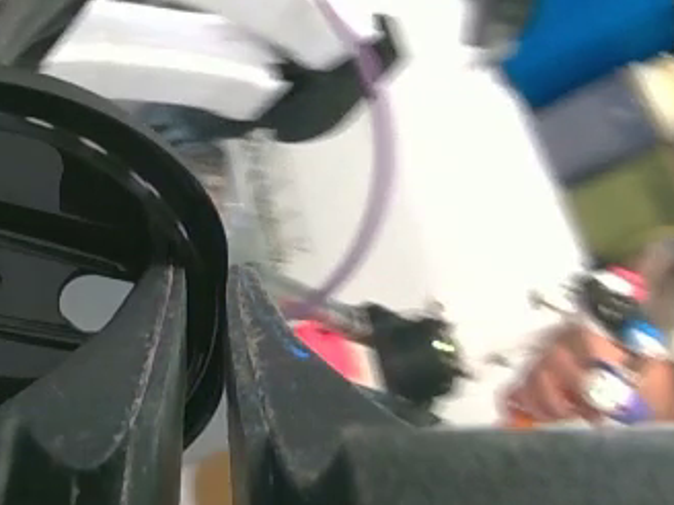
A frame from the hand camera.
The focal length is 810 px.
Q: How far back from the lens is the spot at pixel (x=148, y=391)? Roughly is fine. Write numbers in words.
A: eighty-six millimetres
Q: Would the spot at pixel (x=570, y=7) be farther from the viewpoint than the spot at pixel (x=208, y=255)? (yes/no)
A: yes
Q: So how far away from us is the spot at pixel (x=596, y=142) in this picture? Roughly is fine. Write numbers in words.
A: two thousand three hundred ninety-seven millimetres
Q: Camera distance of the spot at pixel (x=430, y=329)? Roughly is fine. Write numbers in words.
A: one thousand eighty-nine millimetres
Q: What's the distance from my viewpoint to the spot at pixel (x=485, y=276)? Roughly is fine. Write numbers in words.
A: two thousand sixty-six millimetres
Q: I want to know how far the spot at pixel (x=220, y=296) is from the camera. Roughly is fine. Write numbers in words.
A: one hundred thirty-seven millimetres
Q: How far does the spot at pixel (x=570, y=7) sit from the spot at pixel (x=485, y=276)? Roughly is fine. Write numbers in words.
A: nine hundred six millimetres
